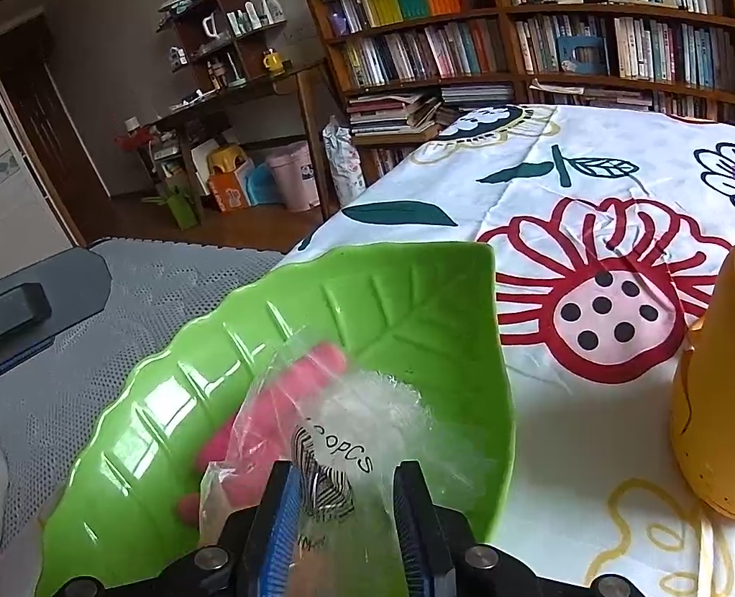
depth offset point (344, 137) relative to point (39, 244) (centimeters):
-55.9
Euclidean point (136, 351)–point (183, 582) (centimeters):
97.7
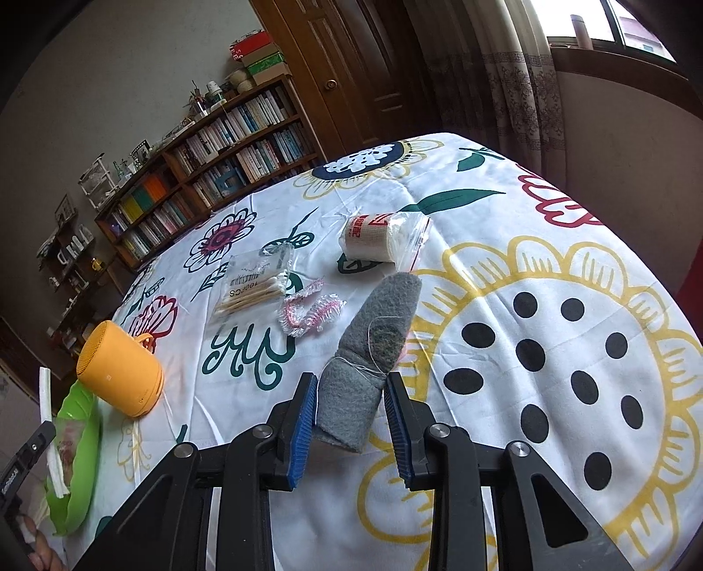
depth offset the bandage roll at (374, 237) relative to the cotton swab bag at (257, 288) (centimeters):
-4.5
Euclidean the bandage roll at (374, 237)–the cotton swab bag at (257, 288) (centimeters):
11.5
